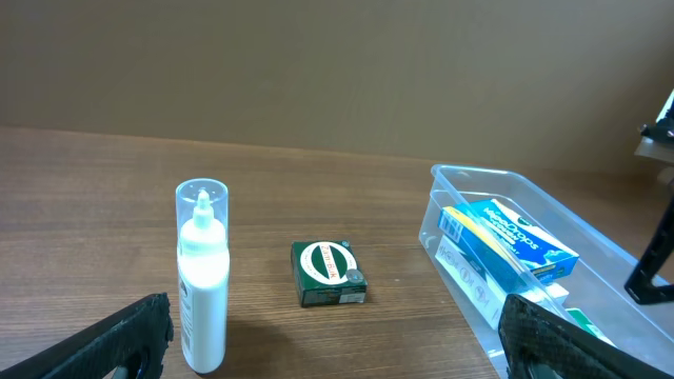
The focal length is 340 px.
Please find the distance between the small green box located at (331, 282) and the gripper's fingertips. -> 22.4 centimeters.
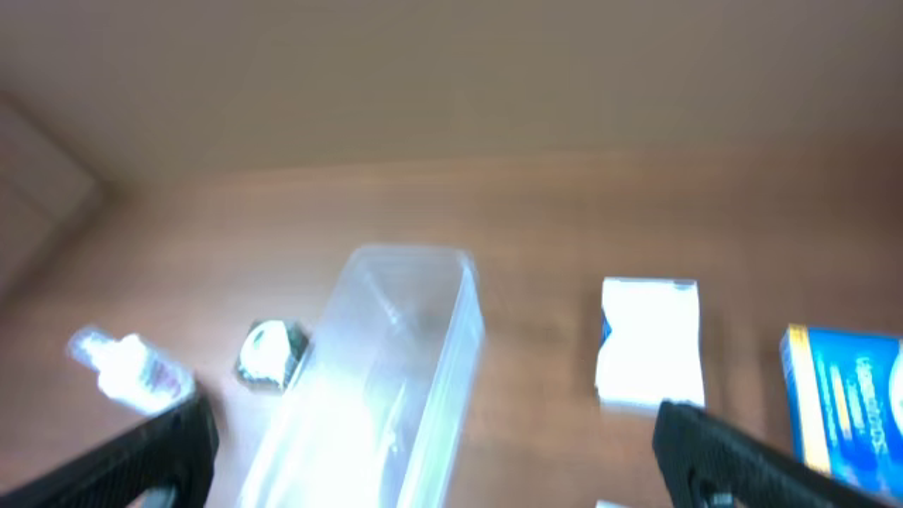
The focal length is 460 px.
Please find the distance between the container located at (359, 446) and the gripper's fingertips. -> 40.4 centimeters.
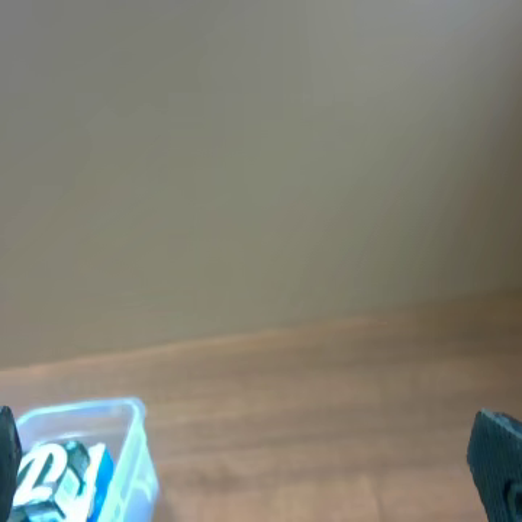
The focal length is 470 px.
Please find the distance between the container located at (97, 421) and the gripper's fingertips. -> 41.5 centimeters.
